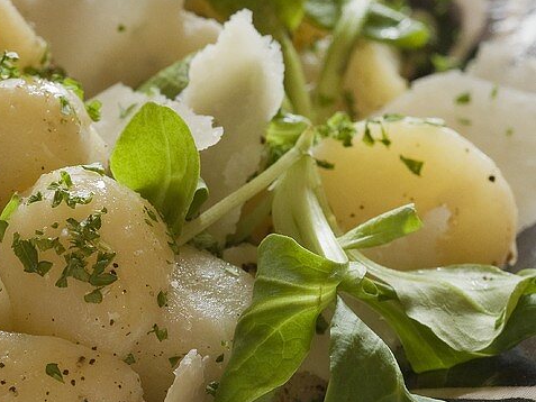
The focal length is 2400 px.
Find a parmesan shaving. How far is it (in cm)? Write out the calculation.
Location: (123, 24)
Opposite edges: (45, 38), (211, 21)
Span in the image = sqrt((211 - 45)^2 + (38 - 21)^2) = 167 px
Actual span ≈ 3.1 cm
Depth = focal length * actual span / span in the image = 2400 * 3.1 / 167 = 44.6 cm
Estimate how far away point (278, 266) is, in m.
0.400
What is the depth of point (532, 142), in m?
0.455
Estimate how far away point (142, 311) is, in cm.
39.5
